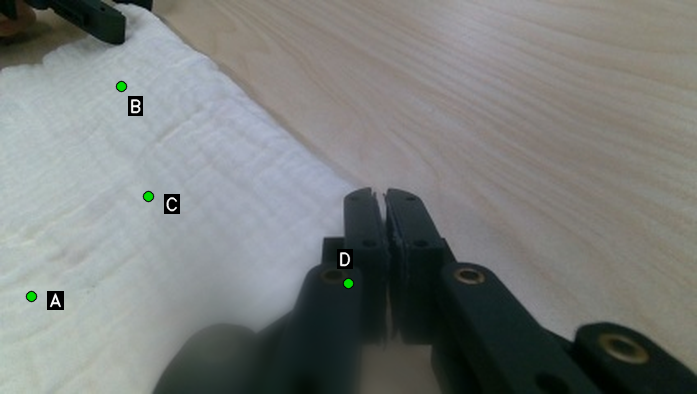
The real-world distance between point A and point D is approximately 0.152 metres.
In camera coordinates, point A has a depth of 0.144 metres.
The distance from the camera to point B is 0.210 metres.
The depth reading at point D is 0.066 metres.
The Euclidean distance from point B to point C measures 0.094 metres.
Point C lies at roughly 0.160 metres from the camera.
